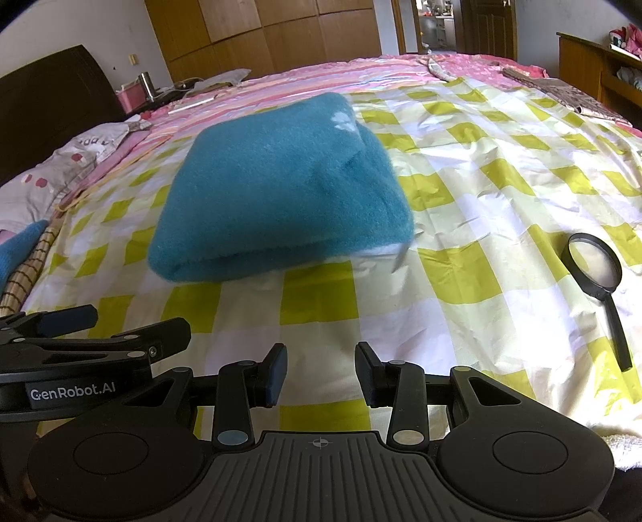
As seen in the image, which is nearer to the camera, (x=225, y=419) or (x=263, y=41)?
(x=225, y=419)

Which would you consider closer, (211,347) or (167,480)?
(167,480)

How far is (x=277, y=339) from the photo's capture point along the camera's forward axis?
199 millimetres

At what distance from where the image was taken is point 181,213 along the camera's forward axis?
0.730ft

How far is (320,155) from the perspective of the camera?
0.238m

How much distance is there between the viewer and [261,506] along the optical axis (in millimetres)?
39

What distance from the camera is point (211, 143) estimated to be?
29.6 cm

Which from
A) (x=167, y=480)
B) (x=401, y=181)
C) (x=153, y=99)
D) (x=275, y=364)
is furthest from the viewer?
(x=153, y=99)

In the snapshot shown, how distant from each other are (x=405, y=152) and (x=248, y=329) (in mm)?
274

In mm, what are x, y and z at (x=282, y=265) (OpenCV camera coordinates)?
(-31, -10, 239)

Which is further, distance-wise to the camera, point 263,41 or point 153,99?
point 263,41

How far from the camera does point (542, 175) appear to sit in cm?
26.1

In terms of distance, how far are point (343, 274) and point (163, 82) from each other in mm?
2414

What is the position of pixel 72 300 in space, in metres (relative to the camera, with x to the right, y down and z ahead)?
(-0.316, 0.029, 0.282)

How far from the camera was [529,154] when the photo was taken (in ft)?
0.969

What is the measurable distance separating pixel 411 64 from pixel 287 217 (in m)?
0.942

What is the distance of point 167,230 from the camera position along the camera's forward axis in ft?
0.704

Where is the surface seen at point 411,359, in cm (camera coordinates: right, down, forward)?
(5.3, 4.8, 16.5)

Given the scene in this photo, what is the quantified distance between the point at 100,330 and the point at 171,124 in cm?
89.3

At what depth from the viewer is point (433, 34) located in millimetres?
3524

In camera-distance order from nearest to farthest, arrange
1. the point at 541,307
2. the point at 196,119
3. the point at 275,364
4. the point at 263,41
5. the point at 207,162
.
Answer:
1. the point at 275,364
2. the point at 541,307
3. the point at 207,162
4. the point at 196,119
5. the point at 263,41

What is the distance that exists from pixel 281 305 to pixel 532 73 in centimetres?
115.7

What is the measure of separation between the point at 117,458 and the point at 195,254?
185 millimetres
